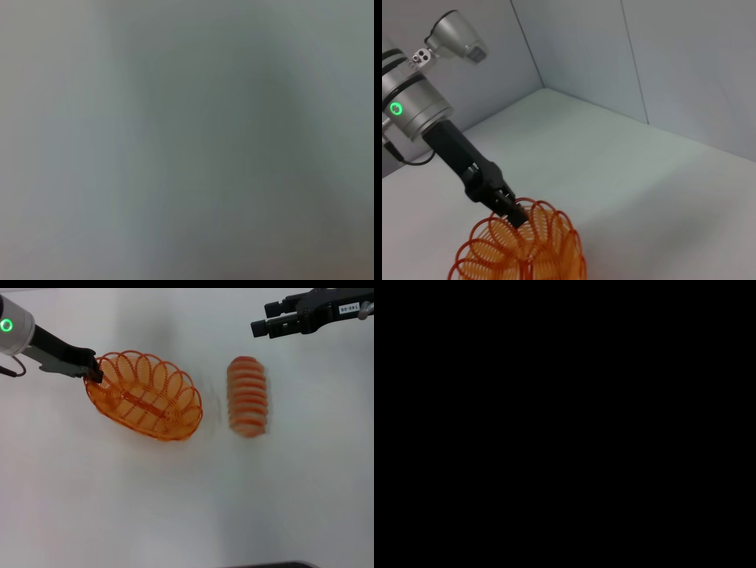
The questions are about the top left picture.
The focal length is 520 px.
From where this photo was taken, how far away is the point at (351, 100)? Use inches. 13.0 in.
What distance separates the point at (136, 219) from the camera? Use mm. 244 mm.
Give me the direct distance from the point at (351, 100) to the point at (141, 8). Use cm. 14.0 cm.
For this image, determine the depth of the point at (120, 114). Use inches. 10.3 in.
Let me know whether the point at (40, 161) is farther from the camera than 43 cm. No.
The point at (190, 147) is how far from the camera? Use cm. 27.1 cm.
